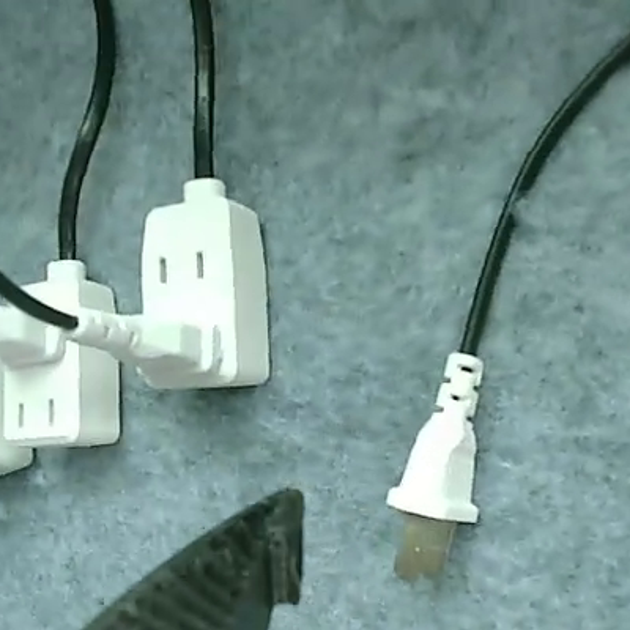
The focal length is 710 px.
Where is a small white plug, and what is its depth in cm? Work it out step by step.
Location: (202, 248)
Endpoints: (194, 180), (202, 388)
Size in the image = √((202 − 194)² + (388 − 180)²) = 208 px
Real size ≈ 5.6 cm
Distance = focal length × real size ÷ size in the image = 710 × 5.6 ÷ 208 = 19.1 cm
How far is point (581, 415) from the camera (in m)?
0.161
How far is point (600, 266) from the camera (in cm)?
16.0
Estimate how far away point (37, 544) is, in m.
0.234
